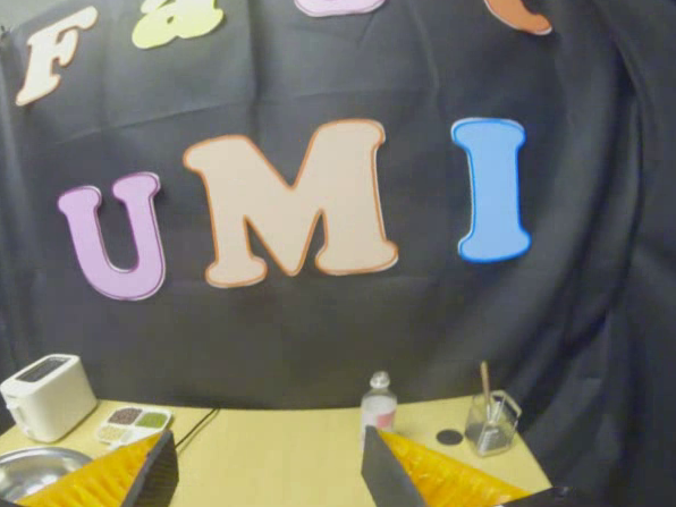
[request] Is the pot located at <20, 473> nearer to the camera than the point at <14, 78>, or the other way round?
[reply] The pot located at <20, 473>, it seems.
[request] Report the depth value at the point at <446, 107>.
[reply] Close to 65.5 centimeters.
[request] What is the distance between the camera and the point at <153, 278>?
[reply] About 69.7 centimeters from the camera.
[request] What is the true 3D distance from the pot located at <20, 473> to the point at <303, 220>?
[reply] Around 75.2 centimeters.
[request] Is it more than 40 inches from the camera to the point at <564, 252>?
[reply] No
